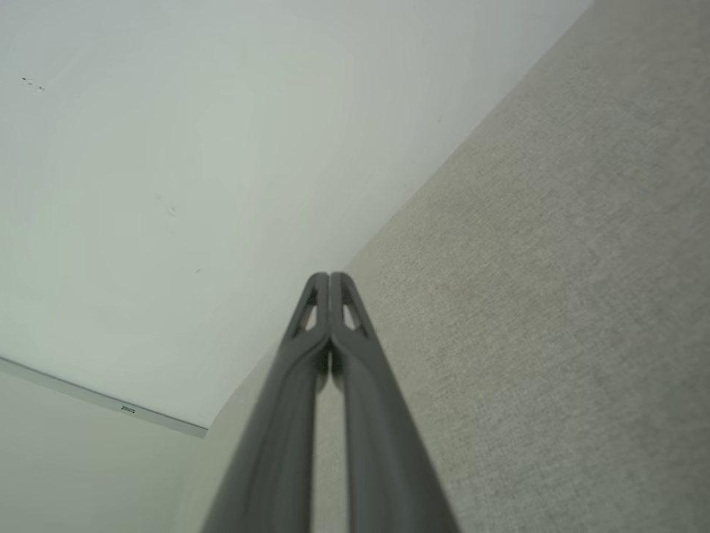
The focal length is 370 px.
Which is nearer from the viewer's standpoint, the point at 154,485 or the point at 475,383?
the point at 475,383

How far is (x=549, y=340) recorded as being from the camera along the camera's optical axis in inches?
7.48

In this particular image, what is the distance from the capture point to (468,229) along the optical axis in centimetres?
29.2

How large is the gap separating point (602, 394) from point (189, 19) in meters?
0.574

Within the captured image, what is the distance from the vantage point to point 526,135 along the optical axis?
0.947 feet

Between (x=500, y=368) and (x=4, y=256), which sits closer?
(x=500, y=368)

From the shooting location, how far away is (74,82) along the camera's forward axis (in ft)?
1.609

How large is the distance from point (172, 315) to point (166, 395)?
0.325 metres

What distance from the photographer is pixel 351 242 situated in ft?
2.162

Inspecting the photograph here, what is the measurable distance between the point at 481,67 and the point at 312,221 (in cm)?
33.8

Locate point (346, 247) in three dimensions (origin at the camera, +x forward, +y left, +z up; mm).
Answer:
(665, 16, 35)

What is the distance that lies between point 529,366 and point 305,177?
18.46 inches

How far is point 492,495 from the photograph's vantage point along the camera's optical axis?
17.7cm

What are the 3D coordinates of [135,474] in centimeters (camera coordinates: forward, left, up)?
(95.8, 61.2, -58.2)

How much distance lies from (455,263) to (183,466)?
3.641ft

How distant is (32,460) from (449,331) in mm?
1156

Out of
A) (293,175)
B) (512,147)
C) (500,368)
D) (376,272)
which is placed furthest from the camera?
(293,175)

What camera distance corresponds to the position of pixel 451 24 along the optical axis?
464 mm

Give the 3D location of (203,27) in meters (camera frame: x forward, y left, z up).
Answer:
(0.455, 0.200, 0.315)

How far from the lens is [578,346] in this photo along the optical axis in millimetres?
177

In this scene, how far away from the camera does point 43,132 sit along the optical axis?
0.532 m

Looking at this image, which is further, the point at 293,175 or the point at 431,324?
the point at 293,175

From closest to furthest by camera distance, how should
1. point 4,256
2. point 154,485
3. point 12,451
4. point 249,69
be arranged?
point 249,69
point 4,256
point 12,451
point 154,485
